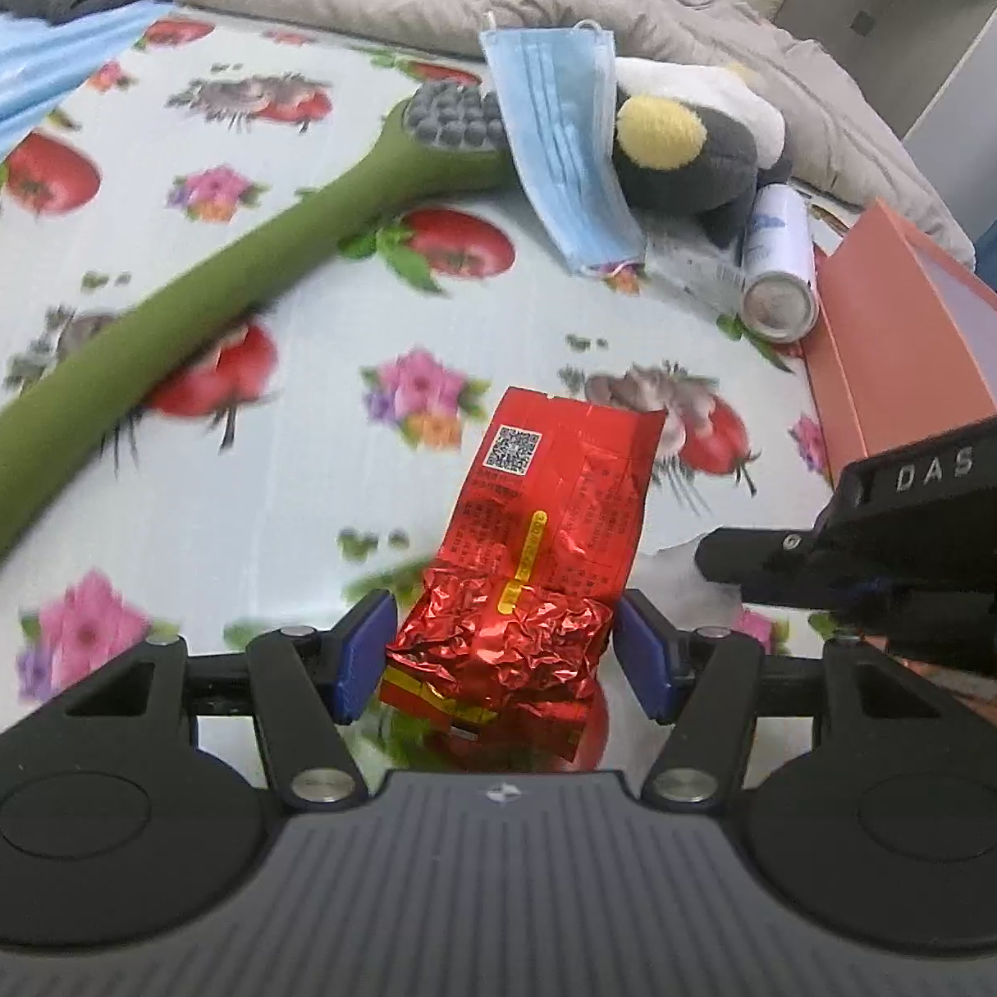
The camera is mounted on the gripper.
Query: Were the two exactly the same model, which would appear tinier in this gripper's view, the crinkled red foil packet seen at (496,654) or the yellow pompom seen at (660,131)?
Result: the yellow pompom
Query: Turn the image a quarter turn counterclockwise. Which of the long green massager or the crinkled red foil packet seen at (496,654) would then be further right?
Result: the crinkled red foil packet
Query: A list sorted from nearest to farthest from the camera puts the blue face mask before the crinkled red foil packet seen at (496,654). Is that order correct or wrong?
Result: wrong
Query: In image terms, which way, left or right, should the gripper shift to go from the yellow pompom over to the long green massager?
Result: left
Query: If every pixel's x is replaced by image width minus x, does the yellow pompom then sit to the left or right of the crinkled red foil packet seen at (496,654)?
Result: left
